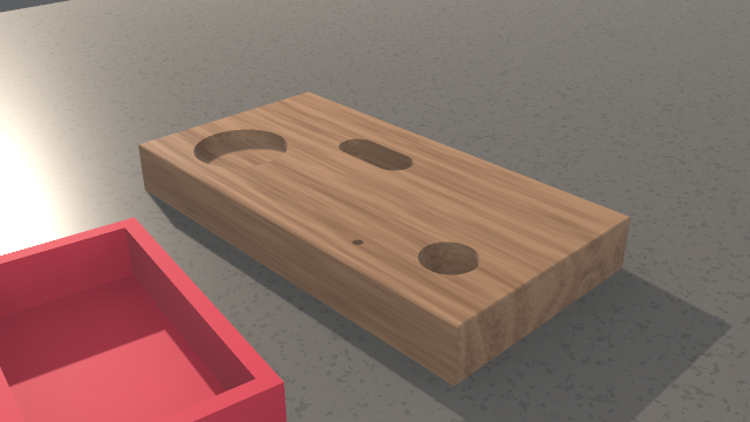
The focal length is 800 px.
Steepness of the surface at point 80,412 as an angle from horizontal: 0 degrees
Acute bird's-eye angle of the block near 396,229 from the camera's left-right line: 46 degrees
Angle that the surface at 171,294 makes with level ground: 90 degrees
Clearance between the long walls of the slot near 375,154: 2 centimetres
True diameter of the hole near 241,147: 4 centimetres
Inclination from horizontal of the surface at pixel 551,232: 0 degrees
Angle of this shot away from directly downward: 62 degrees
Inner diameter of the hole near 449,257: 2 centimetres
